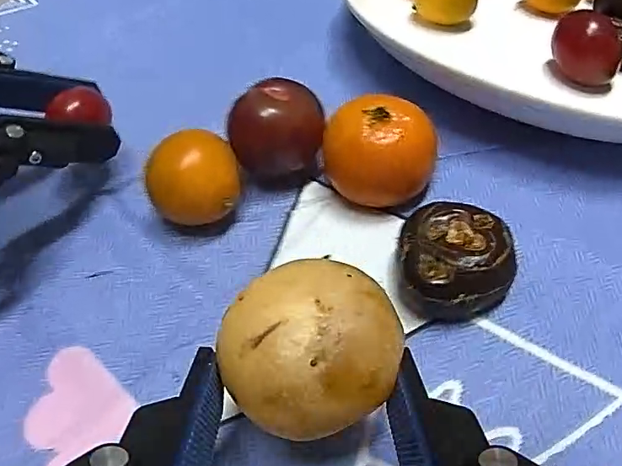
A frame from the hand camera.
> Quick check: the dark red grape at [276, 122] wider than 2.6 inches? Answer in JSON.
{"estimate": false}
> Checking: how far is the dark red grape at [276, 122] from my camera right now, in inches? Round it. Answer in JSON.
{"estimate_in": 7}
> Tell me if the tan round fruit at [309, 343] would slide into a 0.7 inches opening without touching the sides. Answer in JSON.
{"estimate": false}
